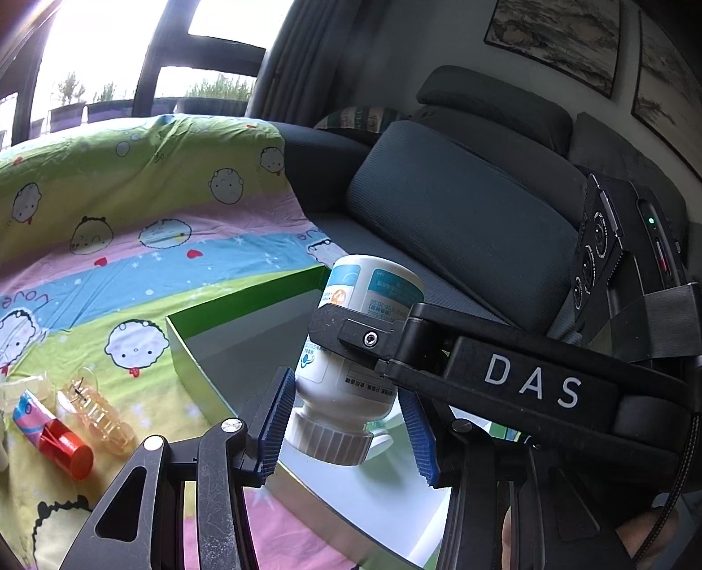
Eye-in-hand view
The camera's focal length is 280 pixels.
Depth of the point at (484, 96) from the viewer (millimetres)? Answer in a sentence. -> The distance from the camera to the point at (484, 96) is 696 mm.
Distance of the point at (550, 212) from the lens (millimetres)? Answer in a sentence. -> The point at (550, 212) appears at a camera distance of 596 mm.
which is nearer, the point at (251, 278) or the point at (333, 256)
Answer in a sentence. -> Looking at the point at (251, 278) and the point at (333, 256), the camera sits closer to the point at (251, 278).
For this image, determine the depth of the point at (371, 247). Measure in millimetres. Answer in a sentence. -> Seen from the camera, the point at (371, 247) lies at a depth of 660 mm.
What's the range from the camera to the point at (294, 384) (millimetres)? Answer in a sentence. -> The image puts the point at (294, 384) at a depth of 115 mm.
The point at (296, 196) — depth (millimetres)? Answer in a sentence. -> The distance from the camera to the point at (296, 196) comes out to 673 mm.
